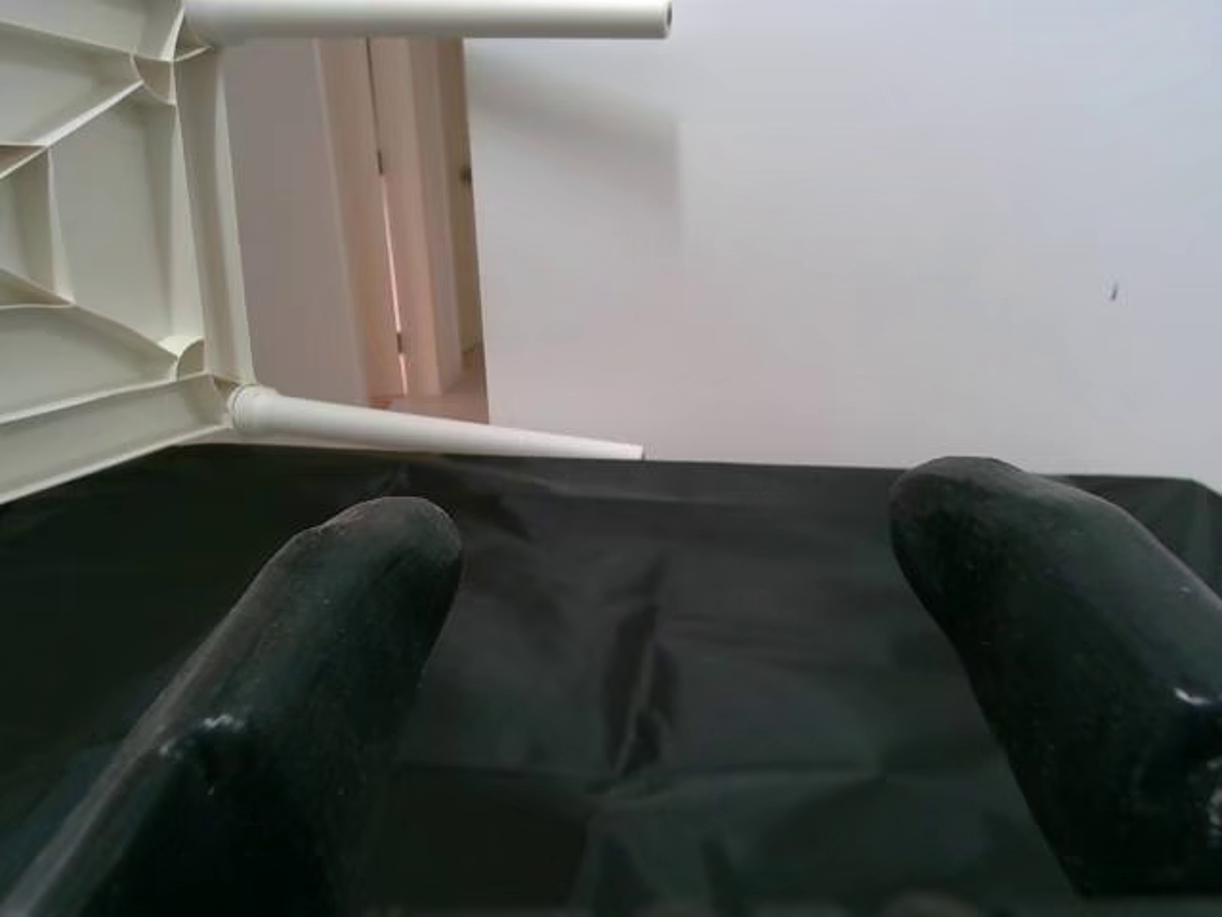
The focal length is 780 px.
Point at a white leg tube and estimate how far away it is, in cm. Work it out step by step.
Location: (260, 411)
Edges: (229, 408), (641, 452)
Size in the image = √((641 - 229)² + (452 - 408)²) = 414 px
Physical size ≈ 36.8 cm
Distance = focal length · physical size / size in the image = 780 · 36.8 / 414 = 69.3 cm
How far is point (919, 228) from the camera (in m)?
0.634
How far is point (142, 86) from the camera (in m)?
0.572
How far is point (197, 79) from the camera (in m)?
0.612
